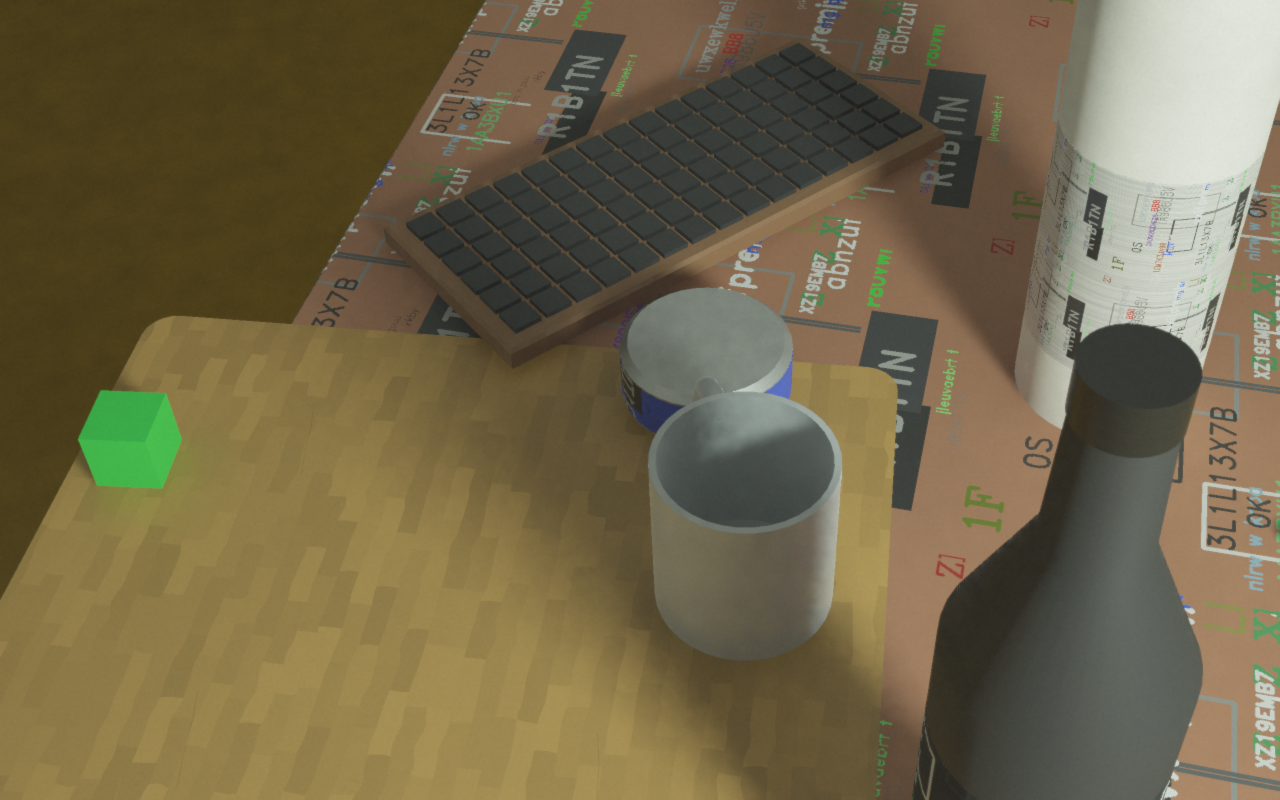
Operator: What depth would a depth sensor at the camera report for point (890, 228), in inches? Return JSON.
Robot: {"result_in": 35.7}
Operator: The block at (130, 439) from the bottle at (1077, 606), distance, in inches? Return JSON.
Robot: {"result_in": 19.2}
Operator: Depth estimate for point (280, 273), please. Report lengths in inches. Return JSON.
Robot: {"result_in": 83.1}
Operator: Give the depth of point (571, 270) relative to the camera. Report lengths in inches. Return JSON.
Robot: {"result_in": 34.0}
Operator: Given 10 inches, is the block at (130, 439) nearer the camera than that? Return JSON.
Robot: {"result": false}
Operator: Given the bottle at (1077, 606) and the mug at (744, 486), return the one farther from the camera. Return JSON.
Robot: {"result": "mug"}
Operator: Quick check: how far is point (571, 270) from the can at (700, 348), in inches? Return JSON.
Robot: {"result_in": 4.2}
